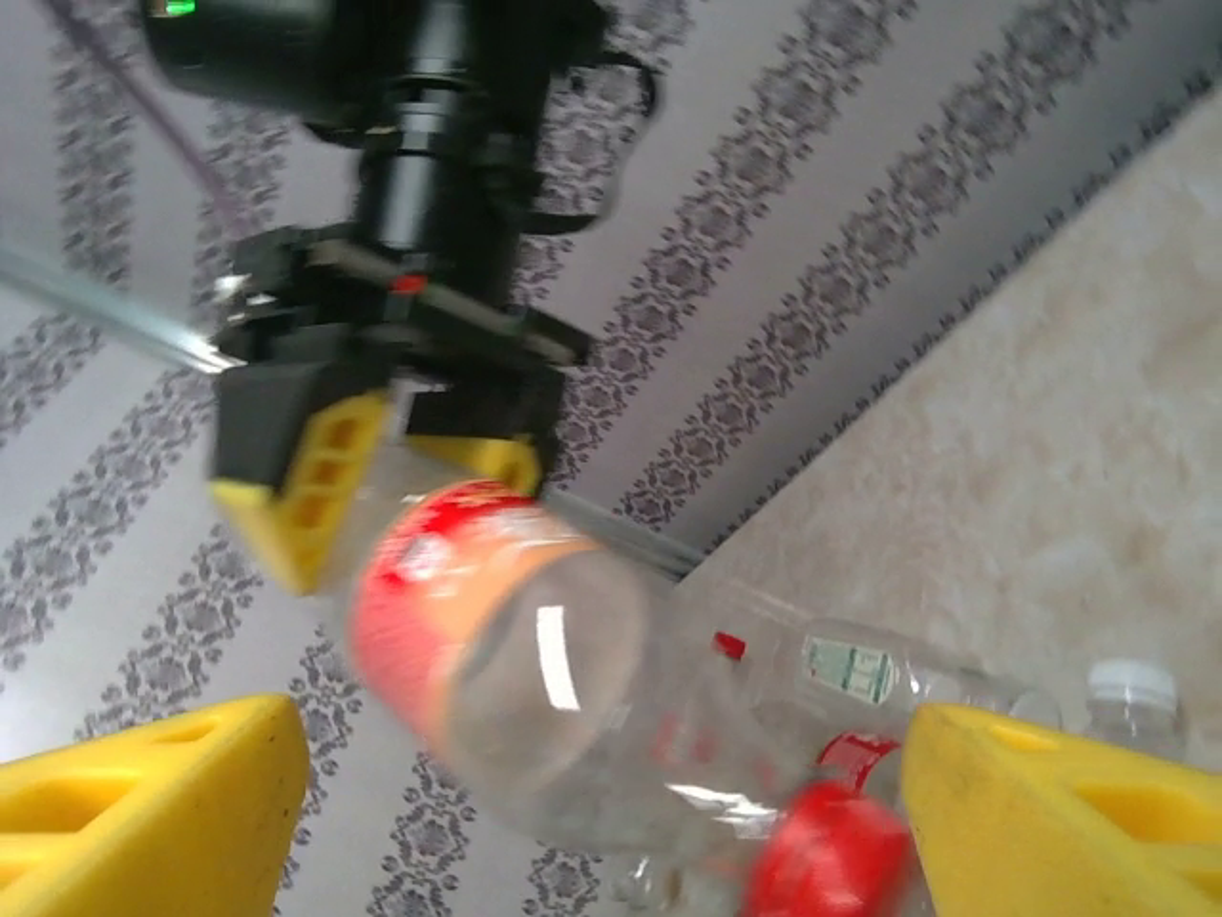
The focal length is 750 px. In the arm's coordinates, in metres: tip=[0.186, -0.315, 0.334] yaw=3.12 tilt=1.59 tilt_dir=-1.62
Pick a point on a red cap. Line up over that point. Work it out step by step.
Red cap: at (825, 862)
Spot straight below the gripper: right of the image
Error right in the image: about -0.014 m
Error up in the image: about 0.010 m
Image right, in the arm's axes = (cos(yaw), sin(yaw)) = (cos(3.12), sin(3.12)) = (-1.000, 0.022)
Image up, in the arm's axes = (-sin(yaw), cos(yaw)) = (-0.022, -1.000)
Move = error right * image right + error up * image up = -0.014 * (-1.000, 0.022) + 0.010 * (-0.022, -1.000) = (0.014, -0.010) m
Target = tip + move = (0.186, -0.315) + (0.014, -0.010) = (0.200, -0.325) m
Distance to move = sqrt(0.014^2 + (-0.010)^2) = 0.017 m
Lined up before moving (within 0.02 m)? 0.017 < 0.02, so yes
